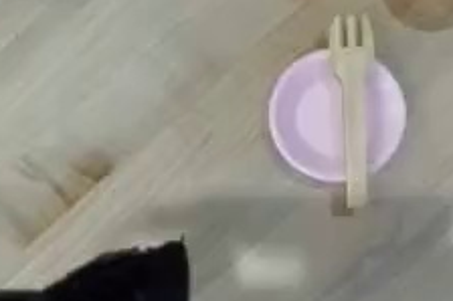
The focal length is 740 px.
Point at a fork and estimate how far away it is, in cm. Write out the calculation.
Position in the image: (350, 41)
Edges: (350, 15), (350, 209)
Apparent size = 209 - 15 = 194 px
True size ≈ 11.6 cm
Depth = focal length · true size / apparent size = 740 · 11.6 / 194 = 44.2 cm
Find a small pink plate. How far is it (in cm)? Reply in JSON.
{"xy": [306, 122], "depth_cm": 44.0}
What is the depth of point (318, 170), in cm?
43.1
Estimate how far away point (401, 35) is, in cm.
44.4
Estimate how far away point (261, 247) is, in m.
0.44
